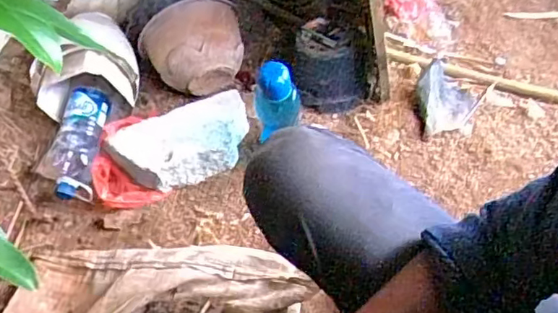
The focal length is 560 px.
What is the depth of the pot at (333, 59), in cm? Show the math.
Opposite edges: (322, 17), (322, 113)
True size ≈ 19.0 cm
Size in the image = 113 - 17 = 96 px
Distance from the camera = focal length · true size / size in the image = 560 · 19.0 / 96 = 110.8 cm
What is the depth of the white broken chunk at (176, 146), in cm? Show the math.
Opposite edges: (111, 158), (246, 109)
True size ≈ 27.0 cm
Size in the image = √((246 - 111)² + (158 - 109)²) = 144 px
Distance from the camera = focal length · true size / size in the image = 560 · 27.0 / 144 = 105.0 cm
